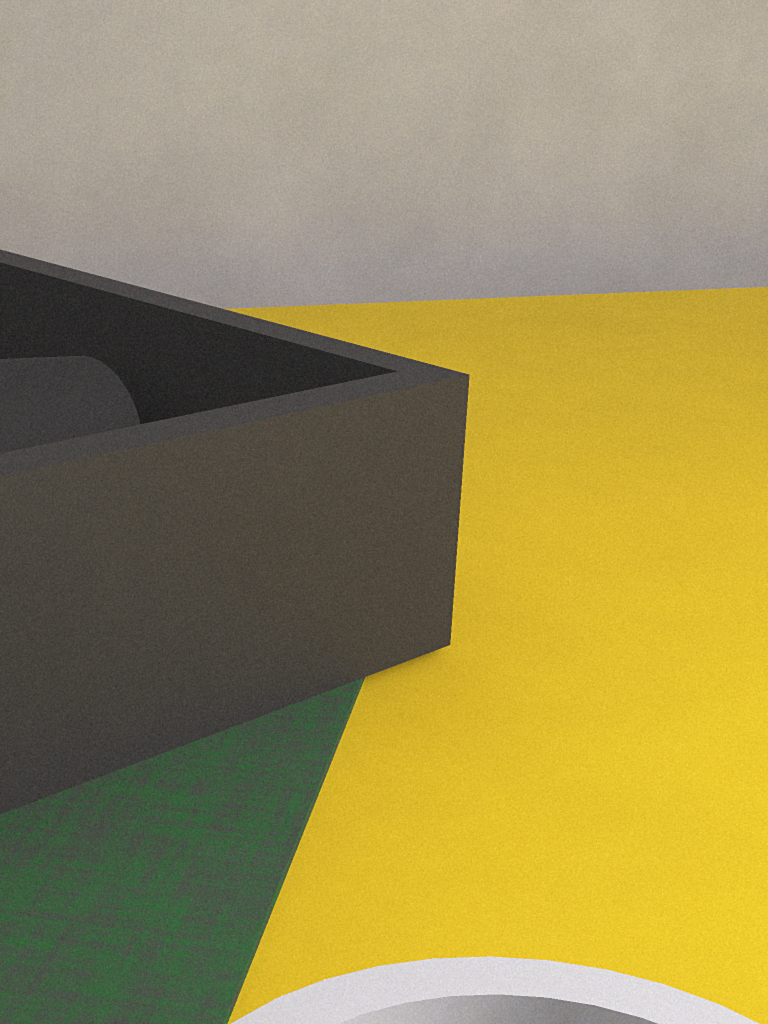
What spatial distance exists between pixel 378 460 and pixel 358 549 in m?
0.023

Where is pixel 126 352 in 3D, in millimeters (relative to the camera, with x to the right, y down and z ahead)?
(-76, -47, 535)

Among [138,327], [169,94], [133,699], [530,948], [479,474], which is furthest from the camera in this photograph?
[169,94]

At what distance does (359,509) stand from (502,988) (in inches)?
8.13

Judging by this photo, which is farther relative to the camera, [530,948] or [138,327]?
[138,327]

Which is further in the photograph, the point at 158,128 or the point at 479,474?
the point at 158,128

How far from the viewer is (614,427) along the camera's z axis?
0.718 m

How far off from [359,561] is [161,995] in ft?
0.494

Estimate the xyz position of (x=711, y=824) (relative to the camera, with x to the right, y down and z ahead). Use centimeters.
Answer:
(7.3, 7.0, 40.2)

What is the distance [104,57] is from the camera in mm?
902

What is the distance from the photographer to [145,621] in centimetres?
40.0

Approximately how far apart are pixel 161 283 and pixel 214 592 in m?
0.561

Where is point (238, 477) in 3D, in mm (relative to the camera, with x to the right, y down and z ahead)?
(-33, -8, 410)

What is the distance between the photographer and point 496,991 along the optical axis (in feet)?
0.816

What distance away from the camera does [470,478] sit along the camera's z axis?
2.105ft

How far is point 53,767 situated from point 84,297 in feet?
0.643

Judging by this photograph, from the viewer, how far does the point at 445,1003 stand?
0.811 ft

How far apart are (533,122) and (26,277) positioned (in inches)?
20.28

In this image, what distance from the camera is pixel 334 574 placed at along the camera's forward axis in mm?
443

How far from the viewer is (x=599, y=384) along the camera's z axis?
78.5 centimetres

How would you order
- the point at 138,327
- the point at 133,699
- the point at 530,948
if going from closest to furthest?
the point at 530,948 < the point at 133,699 < the point at 138,327

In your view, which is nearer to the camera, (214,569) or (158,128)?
(214,569)

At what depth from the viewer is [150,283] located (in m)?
0.949
